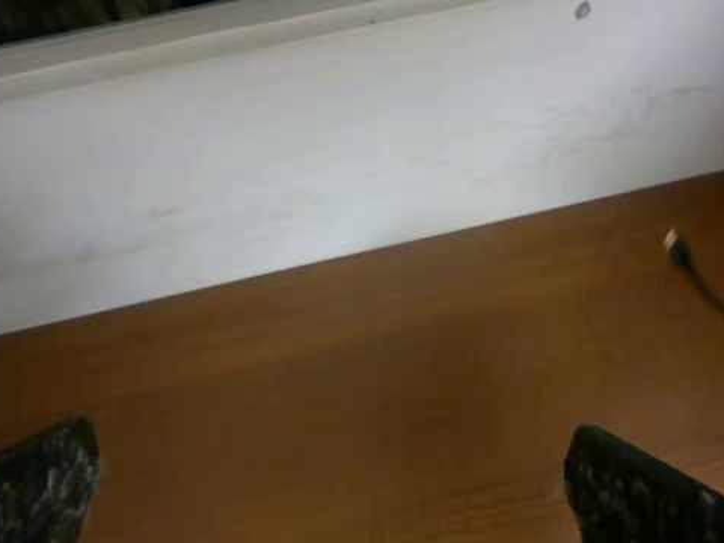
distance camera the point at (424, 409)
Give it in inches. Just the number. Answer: 24.8
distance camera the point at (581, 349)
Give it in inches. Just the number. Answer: 26.4
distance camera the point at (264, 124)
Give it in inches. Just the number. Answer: 22.2
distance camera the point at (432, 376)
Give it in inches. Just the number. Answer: 25.9
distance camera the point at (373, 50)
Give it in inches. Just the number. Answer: 20.8
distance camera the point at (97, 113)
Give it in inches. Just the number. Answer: 19.8
